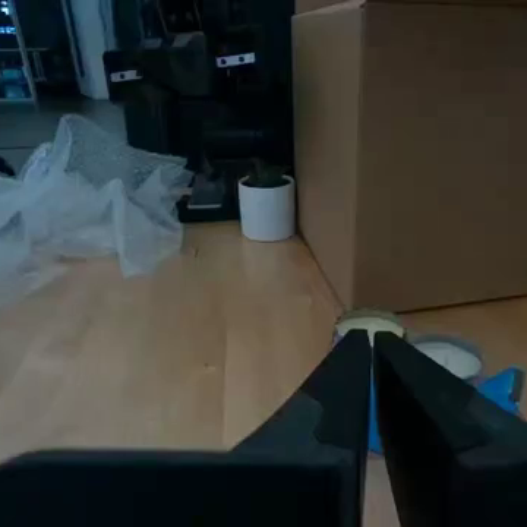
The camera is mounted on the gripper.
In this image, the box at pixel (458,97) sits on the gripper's right.
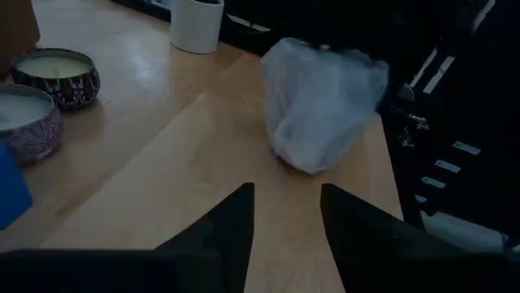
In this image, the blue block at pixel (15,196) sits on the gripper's left.
